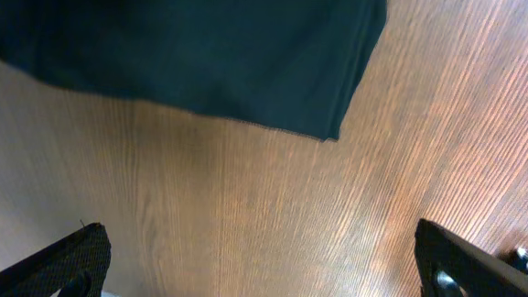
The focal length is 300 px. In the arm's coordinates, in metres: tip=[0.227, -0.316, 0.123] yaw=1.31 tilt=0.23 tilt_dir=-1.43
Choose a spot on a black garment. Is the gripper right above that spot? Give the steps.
Black garment: at (238, 43)
Where the gripper would land: (290, 94)
Gap right in the image ≈ -0.035 m
Gap up in the image ≈ 0.032 m
Image right, in the arm's axes = (cos(yaw), sin(yaw)) = (cos(1.31), sin(1.31)) = (0.258, 0.966)
Image up, in the arm's axes = (-sin(yaw), cos(yaw)) = (-0.966, 0.258)
Move = gap right × image right + gap up × image up = -0.035 × (0.258, 0.966) + 0.032 × (-0.966, 0.258) = (-0.040, -0.026) m
Target = tip + move = (0.227, -0.316) + (-0.040, -0.026) = (0.187, -0.342) m
Distance to move = √((-0.040)² + (-0.026)²) = 0.048 m
Lined up (within 0.02 m)? 0.048 ≥ 0.02, so no
